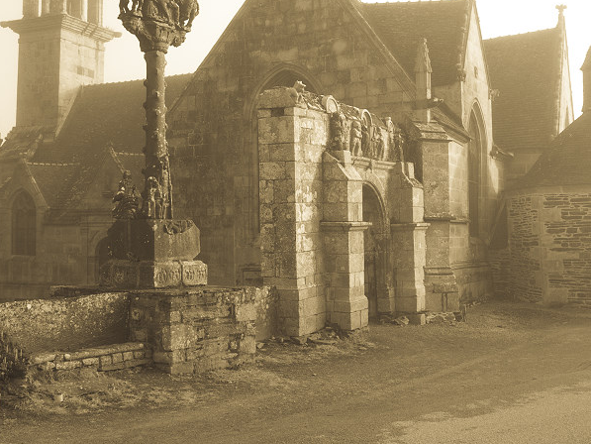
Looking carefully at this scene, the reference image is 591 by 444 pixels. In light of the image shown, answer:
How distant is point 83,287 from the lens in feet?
30.9

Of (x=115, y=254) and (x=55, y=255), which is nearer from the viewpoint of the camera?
(x=115, y=254)

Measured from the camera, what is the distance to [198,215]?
17189 mm

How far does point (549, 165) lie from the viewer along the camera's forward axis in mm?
19554

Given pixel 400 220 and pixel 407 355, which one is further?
pixel 400 220

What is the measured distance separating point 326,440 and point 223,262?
10.5 meters

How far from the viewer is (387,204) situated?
14106 mm

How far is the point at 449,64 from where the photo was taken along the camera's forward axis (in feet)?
58.2

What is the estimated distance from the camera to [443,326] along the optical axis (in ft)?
46.4

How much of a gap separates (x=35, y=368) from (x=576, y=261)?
569 inches

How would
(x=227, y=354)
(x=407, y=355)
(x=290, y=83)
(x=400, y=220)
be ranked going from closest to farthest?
(x=227, y=354), (x=407, y=355), (x=400, y=220), (x=290, y=83)

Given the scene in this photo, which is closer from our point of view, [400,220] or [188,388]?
[188,388]

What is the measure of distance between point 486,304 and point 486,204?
3067mm

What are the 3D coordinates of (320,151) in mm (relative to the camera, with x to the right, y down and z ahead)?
(389, -1125, 12159)

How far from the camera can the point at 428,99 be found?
51.3ft

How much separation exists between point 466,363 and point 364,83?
731cm

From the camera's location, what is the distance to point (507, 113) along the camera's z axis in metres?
23.6

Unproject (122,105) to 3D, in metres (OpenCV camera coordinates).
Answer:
(-6.38, -4.28, 27.86)

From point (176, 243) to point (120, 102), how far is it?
20088 mm

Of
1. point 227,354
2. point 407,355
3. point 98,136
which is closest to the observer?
point 227,354

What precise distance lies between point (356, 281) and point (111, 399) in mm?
5713

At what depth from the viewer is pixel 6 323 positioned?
287 inches

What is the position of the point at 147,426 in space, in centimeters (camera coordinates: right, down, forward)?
(-128, 176, 674)
